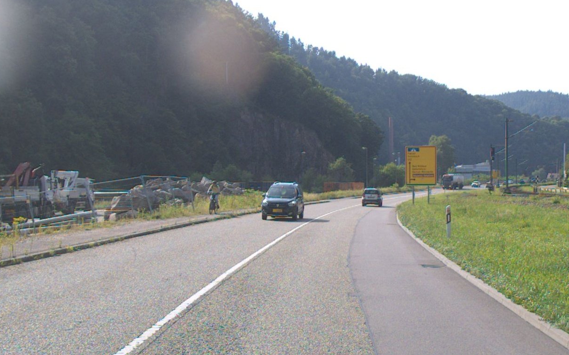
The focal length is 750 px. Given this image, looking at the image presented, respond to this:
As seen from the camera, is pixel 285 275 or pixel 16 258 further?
pixel 16 258

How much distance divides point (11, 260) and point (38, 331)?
7133 millimetres

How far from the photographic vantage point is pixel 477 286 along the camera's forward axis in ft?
40.7

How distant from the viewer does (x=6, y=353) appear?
726 cm

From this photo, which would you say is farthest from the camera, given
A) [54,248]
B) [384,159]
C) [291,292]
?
[384,159]

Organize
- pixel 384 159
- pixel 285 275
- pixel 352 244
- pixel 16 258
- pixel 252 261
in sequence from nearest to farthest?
pixel 285 275
pixel 16 258
pixel 252 261
pixel 352 244
pixel 384 159

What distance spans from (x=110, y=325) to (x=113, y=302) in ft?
5.60

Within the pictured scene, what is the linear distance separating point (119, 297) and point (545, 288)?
5975 millimetres

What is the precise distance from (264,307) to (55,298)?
9.65 ft

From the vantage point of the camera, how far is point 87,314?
954cm

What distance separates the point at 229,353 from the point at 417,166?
2124 inches

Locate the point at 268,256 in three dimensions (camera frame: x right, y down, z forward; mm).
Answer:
(-382, 1793, 17999)

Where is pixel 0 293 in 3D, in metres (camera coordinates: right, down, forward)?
(-4.10, 1.61, 11.28)

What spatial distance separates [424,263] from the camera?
54.1 feet

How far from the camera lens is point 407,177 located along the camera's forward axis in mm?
60256

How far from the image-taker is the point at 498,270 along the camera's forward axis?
12.7 metres

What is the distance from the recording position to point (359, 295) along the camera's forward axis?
11.4 m

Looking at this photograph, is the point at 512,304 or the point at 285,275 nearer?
the point at 512,304

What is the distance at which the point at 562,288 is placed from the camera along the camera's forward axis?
1000 cm

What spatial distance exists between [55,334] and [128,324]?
35.1 inches

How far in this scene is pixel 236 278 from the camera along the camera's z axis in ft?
44.4

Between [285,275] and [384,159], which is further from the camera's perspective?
[384,159]

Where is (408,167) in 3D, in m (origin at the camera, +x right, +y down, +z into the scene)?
(9.95, -0.79, 60.22)
